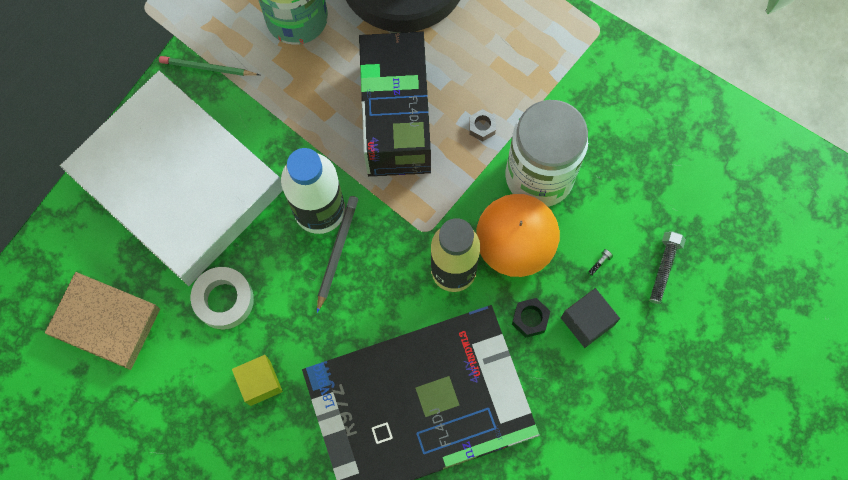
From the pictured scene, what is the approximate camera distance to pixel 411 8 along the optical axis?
1109 mm

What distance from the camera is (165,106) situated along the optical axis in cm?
108.2

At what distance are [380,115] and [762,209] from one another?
1.271 feet

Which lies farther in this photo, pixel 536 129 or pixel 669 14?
pixel 669 14

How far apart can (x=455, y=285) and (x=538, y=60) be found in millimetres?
259

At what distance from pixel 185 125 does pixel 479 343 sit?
1.164 feet

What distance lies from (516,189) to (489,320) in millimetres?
130

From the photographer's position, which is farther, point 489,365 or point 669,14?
point 669,14

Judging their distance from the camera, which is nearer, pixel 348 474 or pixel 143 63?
pixel 348 474

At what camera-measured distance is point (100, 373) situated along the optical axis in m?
1.052

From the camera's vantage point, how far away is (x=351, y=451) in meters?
1.016

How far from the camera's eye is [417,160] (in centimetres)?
106.0

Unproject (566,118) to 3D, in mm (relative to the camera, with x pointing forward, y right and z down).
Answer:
(984, 127, -108)

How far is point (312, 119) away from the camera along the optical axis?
3.663 feet

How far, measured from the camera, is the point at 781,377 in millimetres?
1045

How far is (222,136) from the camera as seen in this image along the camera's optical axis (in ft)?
3.520

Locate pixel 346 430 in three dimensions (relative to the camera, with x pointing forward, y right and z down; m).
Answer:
(1.021, -0.072, 0.176)
